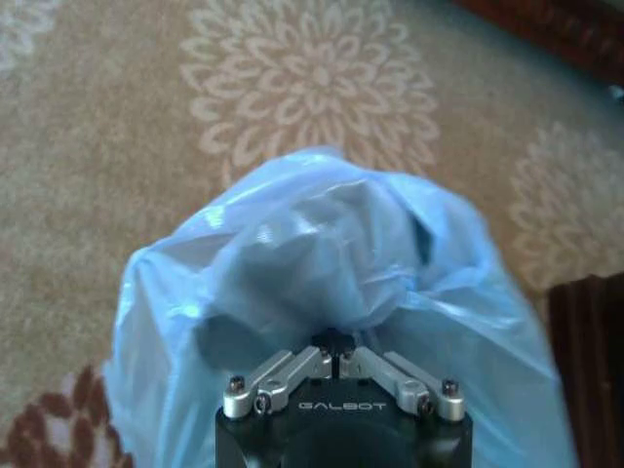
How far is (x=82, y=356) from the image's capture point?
349mm

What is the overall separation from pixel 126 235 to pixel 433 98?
53.8cm

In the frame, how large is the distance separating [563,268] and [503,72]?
0.327m

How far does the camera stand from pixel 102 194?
1.319ft

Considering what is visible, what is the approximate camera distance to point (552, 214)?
59.1cm

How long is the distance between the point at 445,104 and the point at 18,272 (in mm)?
668

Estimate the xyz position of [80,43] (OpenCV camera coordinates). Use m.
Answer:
(-0.338, -0.206, 0.449)

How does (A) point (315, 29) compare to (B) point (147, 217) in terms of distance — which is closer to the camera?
(B) point (147, 217)

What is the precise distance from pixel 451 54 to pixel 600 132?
0.368 m

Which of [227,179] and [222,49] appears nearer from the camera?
[227,179]

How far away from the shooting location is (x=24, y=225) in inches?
14.58

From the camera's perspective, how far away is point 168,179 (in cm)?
42.8

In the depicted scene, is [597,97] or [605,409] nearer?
[605,409]

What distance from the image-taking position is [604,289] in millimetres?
463

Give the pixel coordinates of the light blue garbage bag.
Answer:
[323,253]

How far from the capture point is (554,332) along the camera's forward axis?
50.9 cm

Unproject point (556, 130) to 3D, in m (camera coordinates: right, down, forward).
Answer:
(0.502, -0.167, 0.662)

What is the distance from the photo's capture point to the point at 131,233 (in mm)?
398
